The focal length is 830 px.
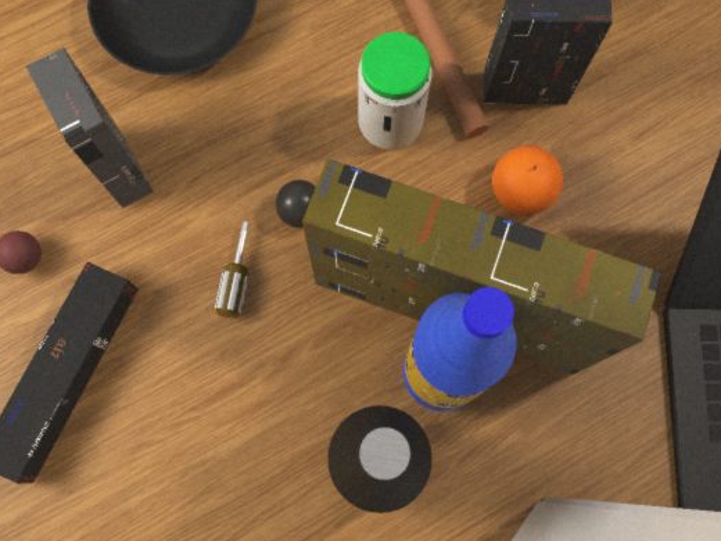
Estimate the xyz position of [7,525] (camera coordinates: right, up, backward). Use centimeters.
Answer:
(-32.6, -23.5, -77.0)

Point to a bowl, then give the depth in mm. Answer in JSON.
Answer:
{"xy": [172, 0], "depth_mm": 900}

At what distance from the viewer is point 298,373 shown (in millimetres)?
805

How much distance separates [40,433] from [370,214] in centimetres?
37.4

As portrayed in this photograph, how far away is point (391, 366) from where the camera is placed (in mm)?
807

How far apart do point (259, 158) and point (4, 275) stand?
0.28 meters

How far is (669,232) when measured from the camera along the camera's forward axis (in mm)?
841

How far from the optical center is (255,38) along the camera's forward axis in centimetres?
89.3

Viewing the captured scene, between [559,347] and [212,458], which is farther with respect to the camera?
[212,458]

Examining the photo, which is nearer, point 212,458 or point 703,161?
point 212,458

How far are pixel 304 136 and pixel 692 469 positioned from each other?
500mm

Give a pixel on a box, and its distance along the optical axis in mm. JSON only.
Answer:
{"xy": [545, 43], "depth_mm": 753}

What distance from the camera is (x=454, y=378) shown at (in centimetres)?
60.5

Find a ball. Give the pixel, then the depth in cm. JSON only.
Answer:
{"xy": [294, 201], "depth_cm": 79.8}

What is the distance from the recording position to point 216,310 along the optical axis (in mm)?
799

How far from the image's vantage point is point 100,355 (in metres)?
0.80

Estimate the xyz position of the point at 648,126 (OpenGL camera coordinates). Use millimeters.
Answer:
(304, 152, -870)

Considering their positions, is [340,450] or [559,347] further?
[559,347]

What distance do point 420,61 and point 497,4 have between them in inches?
8.40

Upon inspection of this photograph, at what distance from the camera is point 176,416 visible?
2.607 ft
